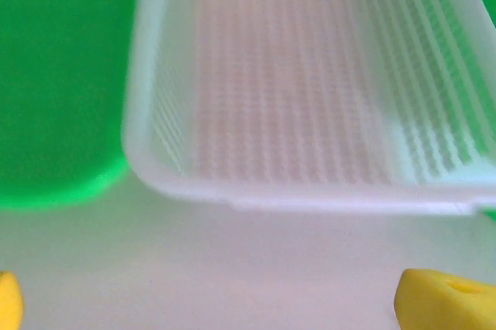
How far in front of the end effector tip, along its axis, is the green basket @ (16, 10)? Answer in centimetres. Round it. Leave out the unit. 35
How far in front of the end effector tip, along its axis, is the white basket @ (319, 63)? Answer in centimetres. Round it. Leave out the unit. 32
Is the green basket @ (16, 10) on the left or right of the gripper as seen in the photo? left
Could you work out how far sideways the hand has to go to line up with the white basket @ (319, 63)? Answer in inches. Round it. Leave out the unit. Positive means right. +5
